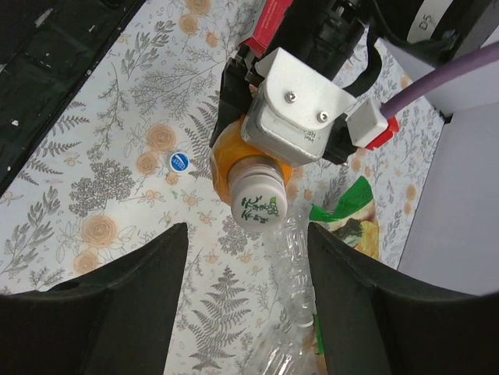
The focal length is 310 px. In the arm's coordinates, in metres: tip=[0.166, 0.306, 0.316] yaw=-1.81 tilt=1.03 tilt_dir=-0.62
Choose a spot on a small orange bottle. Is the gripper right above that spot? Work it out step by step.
Small orange bottle: at (250, 180)
Spot straight below the gripper: (130, 213)
Error right in the picture: about 0.007 m
Error up in the picture: about 0.025 m
Picture right, in the arm's axes = (cos(yaw), sin(yaw)) = (cos(-1.81), sin(-1.81)) = (-0.237, -0.972)
Picture up, in the arm's axes = (-sin(yaw), cos(yaw)) = (0.972, -0.237)
Move = error right * picture right + error up * picture up = 0.007 * (-0.237, -0.972) + 0.025 * (0.972, -0.237) = (0.023, -0.013) m
Target = tip + move = (0.166, 0.306) + (0.023, -0.013) = (0.189, 0.293) m
Distance to move = sqrt(0.023^2 + (-0.013)^2) = 0.026 m
Lined up (within 0.02 m)? 0.026 >= 0.02, so no
